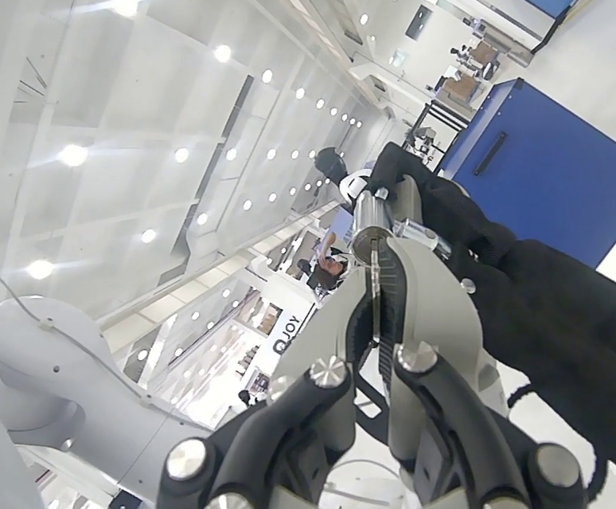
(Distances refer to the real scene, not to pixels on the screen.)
the spot at 397,10 / the spot at 450,435 distance: 6981mm
viewer distance to the spot at 450,435: 70mm
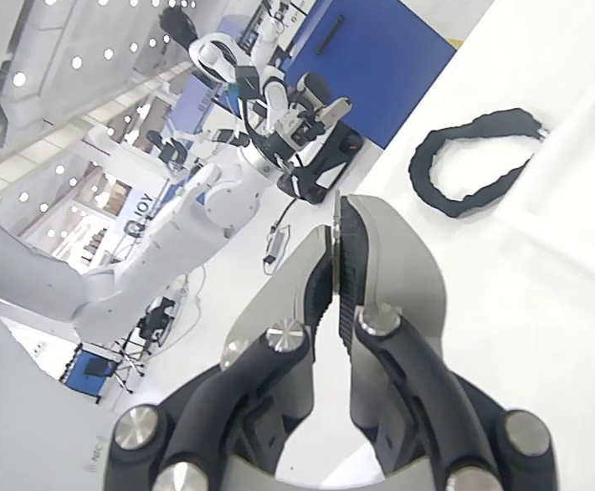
the spot at 145,104 / the spot at 128,103 distance: 235mm
viewer distance to the spot at 320,22: 1246mm
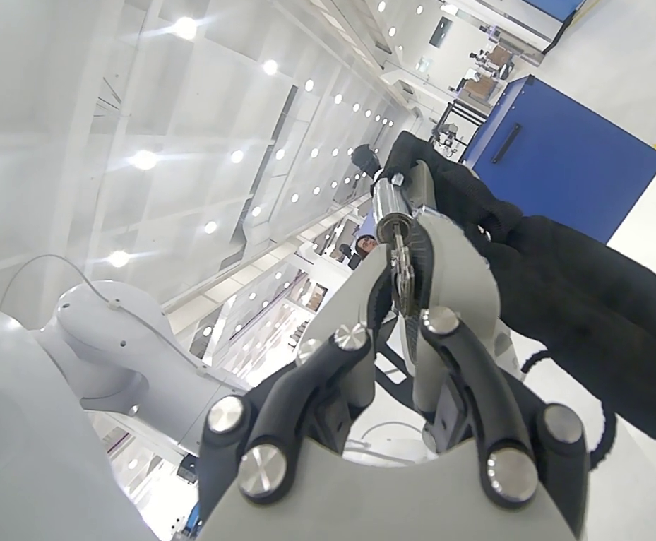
the key at pixel 402,287 / the spot at 464,388 distance: 43mm
viewer distance to the spot at 167,396: 424mm
